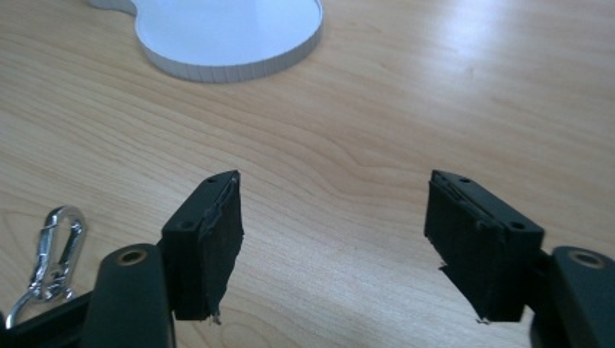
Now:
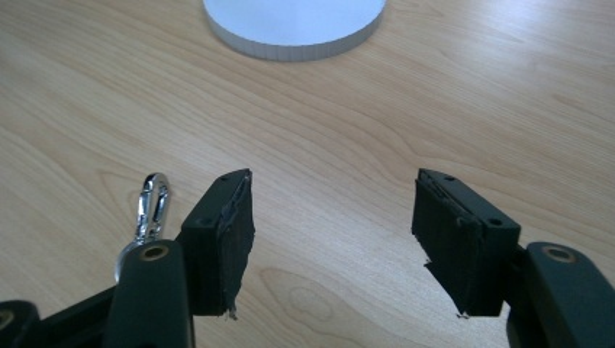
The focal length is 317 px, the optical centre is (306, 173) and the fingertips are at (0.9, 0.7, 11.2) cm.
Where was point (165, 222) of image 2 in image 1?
[77, 261]
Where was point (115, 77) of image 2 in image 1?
[34, 109]
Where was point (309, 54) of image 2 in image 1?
[246, 73]
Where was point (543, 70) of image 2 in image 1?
[478, 75]
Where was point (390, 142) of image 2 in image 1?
[332, 155]
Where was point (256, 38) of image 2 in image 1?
[189, 61]
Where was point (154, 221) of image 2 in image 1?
[61, 261]
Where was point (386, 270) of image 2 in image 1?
[332, 293]
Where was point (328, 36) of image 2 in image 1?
[264, 55]
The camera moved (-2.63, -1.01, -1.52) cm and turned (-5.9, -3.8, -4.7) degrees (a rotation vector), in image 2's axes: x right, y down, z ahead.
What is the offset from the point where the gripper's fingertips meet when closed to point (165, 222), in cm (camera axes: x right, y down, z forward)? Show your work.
Same point in image 1: (77, 261)
Lens distortion: small
Corrected for the turn = (77, 261) rotated by (5.9, 3.8, 4.7) degrees = (107, 207)
Disparity in x = 107 - 165 = -58 px
Pixels from centre = 107 - 306 = -199 px
Depth = (focal length * move right - pixels from centre * move ahead) / disparity = (317 * (-2.63) - (-199) * (-1.52)) / (-58) = (-833.71 - 302.48) / (-58) = -1136.19 / (-58) = 19.6 cm
Right of the camera = (x - centre x) * depth / focal length = (165 - 306) * 19.6 / 317 = -8.7 cm
Down from the camera = (y - centre y) * depth / focal length = (222 - 173) * 19.6 / 317 = 3.0 cm
From the fingertips = (right, down, depth) - fingertips = (-8.7, 3.0, 19.6) - (0.9, 0.7, 11.2) = (-9.6, 2.3, 8.4) cm
If I closed now, would that point be between the fingertips? no
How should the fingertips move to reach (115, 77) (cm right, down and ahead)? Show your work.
Same point in image 1: (34, 109)
Lens distortion: small
Corrected for the turn = (34, 109) rotated by (5.9, 3.8, 4.7) degrees = (69, 58)
Disparity in x = 69 - 115 = -46 px
Pixels from centre = 69 - 306 = -237 px
Depth = (focal length * move right - pixels from centre * move ahead) / disparity = (317 * (-2.63) - (-237) * (-1.52)) / (-46) = (-833.71 - 360.24) / (-46) = -1193.95 / (-46) = 26.0 cm
Right of the camera ~ -16.0 cm
Down from the camera ~ -8.0 cm
From the fingertips = (right, down, depth) - fingertips = (-16.0, -8.0, 26.0) - (0.9, 0.7, 11.2) = (-16.9, -8.7, 14.8) cm
If I closed now, would that point be between the fingertips? no
